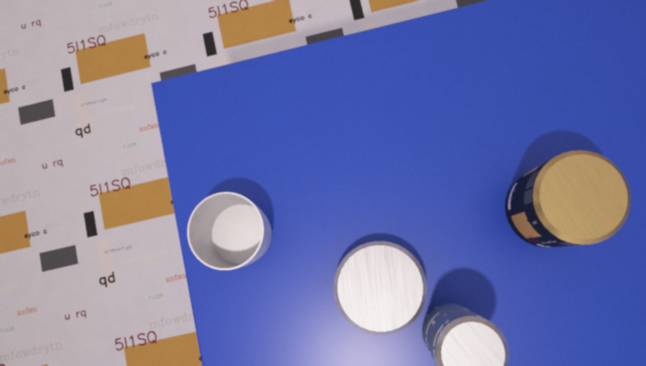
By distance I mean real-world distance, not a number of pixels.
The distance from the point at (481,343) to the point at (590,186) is 15.0 centimeters.
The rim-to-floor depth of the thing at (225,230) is 6.1 centimeters.
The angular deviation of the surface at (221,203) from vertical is 5 deg.
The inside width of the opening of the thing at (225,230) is 6.6 centimeters.
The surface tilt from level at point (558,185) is 0 deg.
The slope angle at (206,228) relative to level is 85 deg.
